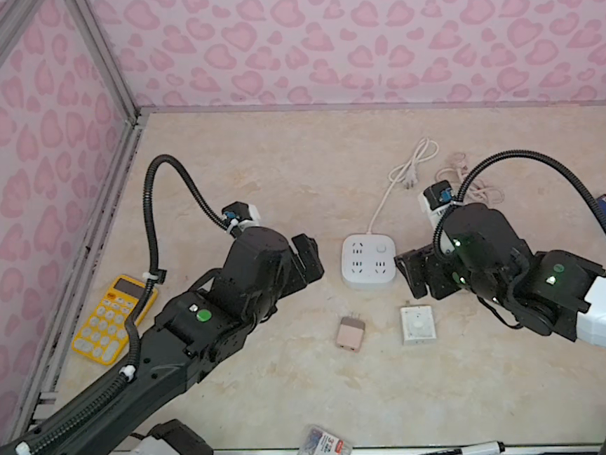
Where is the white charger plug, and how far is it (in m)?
(419, 321), 0.876 m
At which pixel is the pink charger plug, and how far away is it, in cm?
(351, 328), 88.1 cm
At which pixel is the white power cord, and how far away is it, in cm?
(400, 173), 109.4 cm
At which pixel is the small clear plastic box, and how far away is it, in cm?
(326, 453), 75.5 cm
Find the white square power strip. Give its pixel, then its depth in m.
(368, 260), 0.951 m
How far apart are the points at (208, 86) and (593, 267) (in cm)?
93.5
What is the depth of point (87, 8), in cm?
104.0
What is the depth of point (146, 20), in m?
1.082
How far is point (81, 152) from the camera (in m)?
1.080
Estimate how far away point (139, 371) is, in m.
0.504
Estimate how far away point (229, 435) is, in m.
0.799
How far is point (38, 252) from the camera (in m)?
0.937
